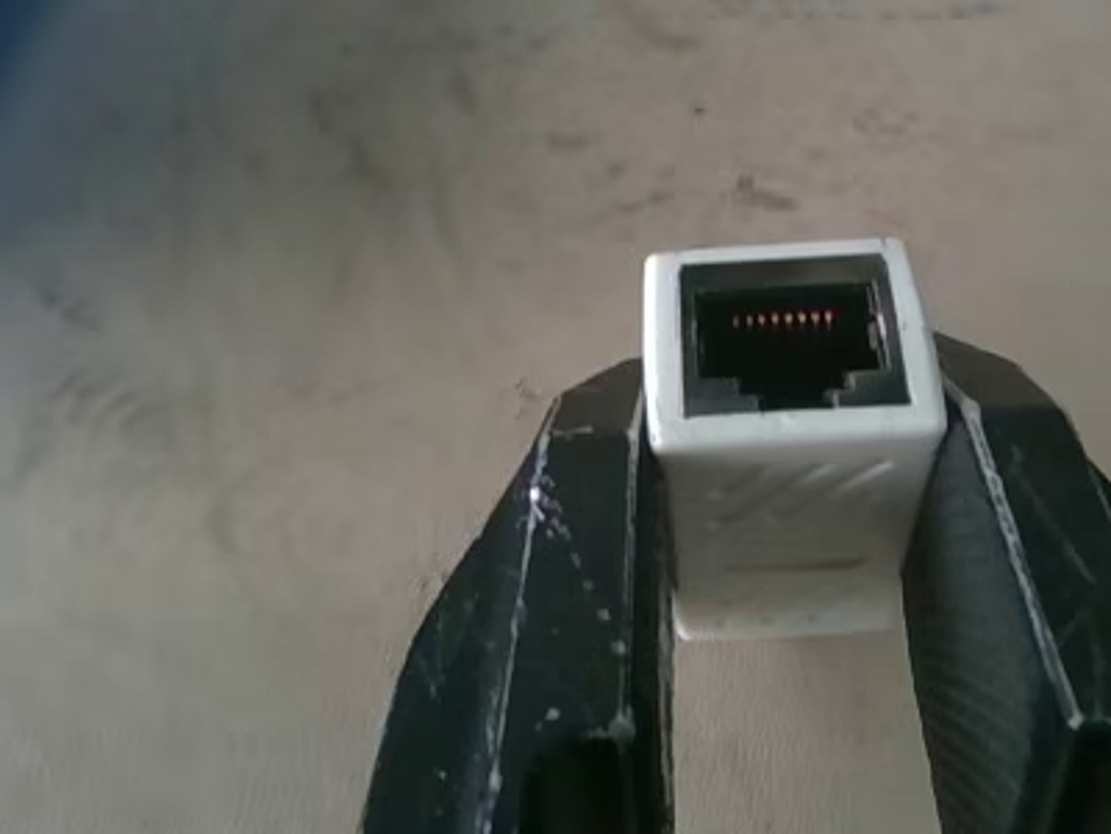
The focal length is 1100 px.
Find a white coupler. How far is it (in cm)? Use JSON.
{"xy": [790, 415], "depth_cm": 8.1}
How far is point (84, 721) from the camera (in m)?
0.100
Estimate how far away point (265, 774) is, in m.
0.097
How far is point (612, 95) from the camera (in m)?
0.148
